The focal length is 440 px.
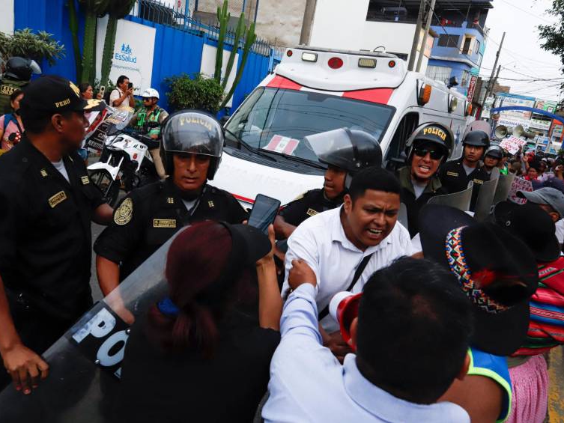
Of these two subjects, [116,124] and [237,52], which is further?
[237,52]

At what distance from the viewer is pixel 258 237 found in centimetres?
145

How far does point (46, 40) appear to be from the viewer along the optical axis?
8.37 meters

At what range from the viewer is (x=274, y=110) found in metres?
5.04

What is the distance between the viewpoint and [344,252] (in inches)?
81.0

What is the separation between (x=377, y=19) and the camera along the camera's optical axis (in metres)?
32.2

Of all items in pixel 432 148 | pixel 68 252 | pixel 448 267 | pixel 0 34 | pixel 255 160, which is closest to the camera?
pixel 448 267

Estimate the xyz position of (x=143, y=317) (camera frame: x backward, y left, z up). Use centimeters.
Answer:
(-130, 41, -31)

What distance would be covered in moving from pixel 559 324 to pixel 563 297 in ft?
0.41

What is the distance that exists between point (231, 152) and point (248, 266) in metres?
3.42

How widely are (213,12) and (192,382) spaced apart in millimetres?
23879

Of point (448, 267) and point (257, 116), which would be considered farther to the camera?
point (257, 116)

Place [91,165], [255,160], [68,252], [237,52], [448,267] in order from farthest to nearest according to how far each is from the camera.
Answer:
1. [237,52]
2. [91,165]
3. [255,160]
4. [68,252]
5. [448,267]

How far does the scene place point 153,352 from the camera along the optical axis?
4.02 feet

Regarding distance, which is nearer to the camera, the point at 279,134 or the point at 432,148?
the point at 432,148

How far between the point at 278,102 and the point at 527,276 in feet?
13.5

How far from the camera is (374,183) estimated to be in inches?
81.9

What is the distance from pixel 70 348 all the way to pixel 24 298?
1.82 ft

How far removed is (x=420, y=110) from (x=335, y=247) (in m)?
3.91

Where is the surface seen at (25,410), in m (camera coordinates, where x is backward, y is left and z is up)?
(-1.47, 0.85, -0.66)

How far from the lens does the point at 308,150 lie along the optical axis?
15.0 ft

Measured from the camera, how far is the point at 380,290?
105cm

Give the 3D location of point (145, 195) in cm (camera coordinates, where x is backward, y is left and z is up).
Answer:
(-207, 64, 8)
